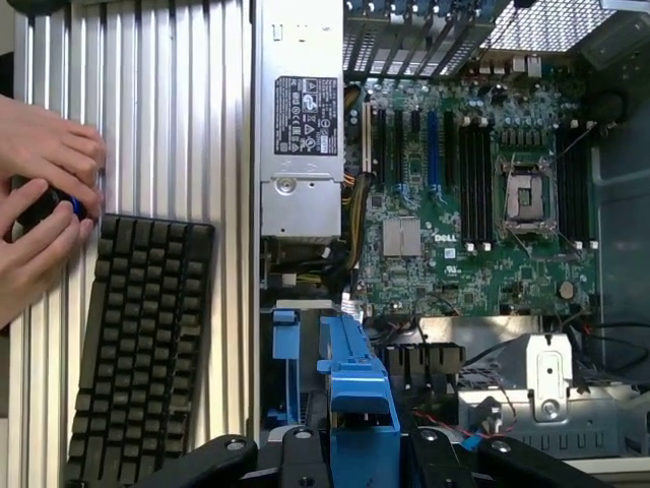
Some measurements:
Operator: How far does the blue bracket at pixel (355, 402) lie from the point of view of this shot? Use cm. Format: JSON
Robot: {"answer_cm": 11}
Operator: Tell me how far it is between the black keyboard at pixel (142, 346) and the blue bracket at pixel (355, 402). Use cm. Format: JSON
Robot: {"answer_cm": 39}
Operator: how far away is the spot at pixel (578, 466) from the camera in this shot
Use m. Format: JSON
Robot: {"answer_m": 0.38}
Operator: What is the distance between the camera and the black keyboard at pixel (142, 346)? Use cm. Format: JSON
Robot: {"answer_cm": 43}
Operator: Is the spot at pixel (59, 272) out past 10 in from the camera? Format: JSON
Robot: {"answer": true}
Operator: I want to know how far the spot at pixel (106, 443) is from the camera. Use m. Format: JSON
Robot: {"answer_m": 0.43}
